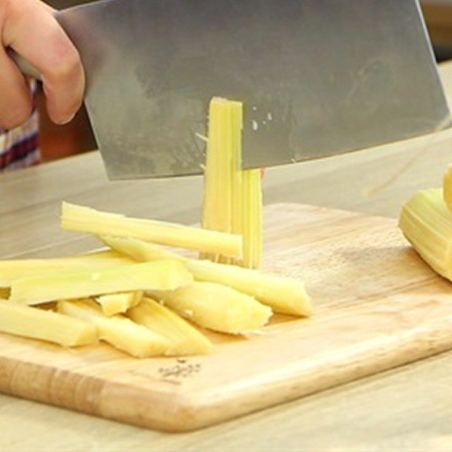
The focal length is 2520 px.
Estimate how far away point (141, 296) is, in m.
1.297
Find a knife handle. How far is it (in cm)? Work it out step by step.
Location: (24, 64)
Endpoints: (7, 48), (40, 79)
Size in pixels = sqrt((40 - 7)**2 + (79 - 48)**2) = 45 px
Real size ~ 2.6 cm
Distance from the camera = focal length * real size / size in pixels = 2520 * 2.6 / 45 = 145.6 cm
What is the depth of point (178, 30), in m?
1.413
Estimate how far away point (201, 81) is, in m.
1.418
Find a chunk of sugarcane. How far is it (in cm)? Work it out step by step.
Location: (228, 276)
Endpoints: (103, 237), (311, 304)
Size in pixels = sqrt((311 - 103)**2 + (304 - 237)**2) = 219 px
Real size ~ 11.5 cm
Distance from the camera = focal length * real size / size in pixels = 2520 * 11.5 / 219 = 132.3 cm
